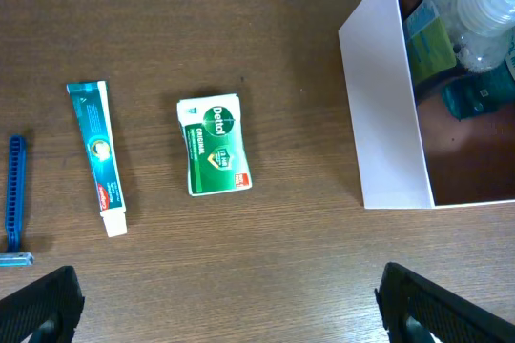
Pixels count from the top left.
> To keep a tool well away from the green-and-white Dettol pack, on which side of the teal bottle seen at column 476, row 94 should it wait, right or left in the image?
Right
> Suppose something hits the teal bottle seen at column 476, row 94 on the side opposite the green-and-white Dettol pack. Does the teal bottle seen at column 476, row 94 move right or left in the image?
Left
